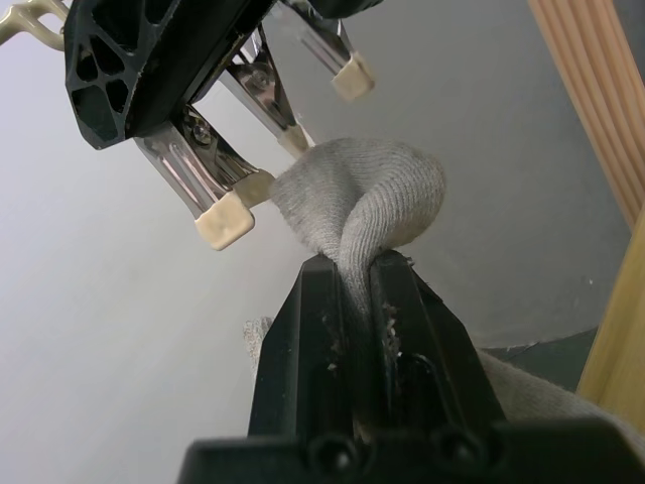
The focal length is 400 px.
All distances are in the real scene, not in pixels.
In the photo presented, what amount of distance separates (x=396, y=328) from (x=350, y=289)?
0.019 m

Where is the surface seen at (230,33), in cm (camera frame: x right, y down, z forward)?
(-2.0, -4.1, 7.9)

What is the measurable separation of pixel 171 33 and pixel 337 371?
0.065m

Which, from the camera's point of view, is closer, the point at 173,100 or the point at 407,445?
the point at 407,445

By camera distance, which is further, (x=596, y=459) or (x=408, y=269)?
(x=408, y=269)

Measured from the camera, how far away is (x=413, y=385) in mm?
62

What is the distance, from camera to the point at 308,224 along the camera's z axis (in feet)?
0.331

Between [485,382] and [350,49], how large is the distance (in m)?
0.137

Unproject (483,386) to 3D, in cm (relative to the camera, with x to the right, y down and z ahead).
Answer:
(2.5, 2.3, 6.2)

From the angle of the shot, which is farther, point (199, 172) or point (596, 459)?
point (199, 172)

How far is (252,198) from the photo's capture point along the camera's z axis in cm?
10.7

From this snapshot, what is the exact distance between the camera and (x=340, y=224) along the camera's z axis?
0.096 meters

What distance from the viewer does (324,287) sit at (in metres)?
0.078

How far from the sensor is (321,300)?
0.074m

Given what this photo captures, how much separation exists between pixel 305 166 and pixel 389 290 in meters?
0.048

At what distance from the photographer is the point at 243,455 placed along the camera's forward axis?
0.164 ft

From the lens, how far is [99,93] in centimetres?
8.4

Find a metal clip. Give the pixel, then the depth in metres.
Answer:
[227,217], 0.103 metres
